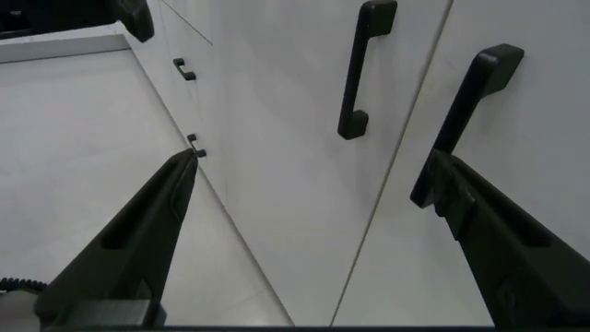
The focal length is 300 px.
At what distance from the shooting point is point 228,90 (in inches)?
20.11

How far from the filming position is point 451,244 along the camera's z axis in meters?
0.206

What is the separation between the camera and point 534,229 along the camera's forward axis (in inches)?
3.03

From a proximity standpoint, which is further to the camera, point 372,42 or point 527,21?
point 372,42

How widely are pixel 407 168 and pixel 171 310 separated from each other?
67.0 cm

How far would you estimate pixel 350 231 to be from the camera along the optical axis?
320 mm

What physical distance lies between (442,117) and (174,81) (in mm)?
829

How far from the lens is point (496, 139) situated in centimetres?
15.9

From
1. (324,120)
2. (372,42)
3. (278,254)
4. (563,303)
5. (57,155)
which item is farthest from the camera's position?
(57,155)

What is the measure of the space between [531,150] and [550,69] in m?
0.038

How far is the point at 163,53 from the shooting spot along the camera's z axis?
88.1cm

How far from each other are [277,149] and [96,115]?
46.77 inches

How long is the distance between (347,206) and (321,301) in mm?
208

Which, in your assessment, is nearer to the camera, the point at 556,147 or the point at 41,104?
the point at 556,147

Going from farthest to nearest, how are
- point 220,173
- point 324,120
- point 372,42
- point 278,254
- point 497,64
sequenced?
point 220,173 > point 278,254 > point 324,120 > point 372,42 > point 497,64

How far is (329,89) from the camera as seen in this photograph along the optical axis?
0.277 m

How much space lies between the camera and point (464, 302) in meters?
0.211

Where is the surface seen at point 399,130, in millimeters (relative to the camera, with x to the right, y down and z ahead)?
(77, -26, 216)

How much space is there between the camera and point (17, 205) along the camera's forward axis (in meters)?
0.909

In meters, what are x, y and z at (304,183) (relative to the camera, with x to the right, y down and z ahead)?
(0.016, 0.022, 0.382)

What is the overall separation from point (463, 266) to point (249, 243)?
1.834 ft

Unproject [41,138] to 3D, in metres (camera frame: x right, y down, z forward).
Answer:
(-0.965, -0.108, 1.150)
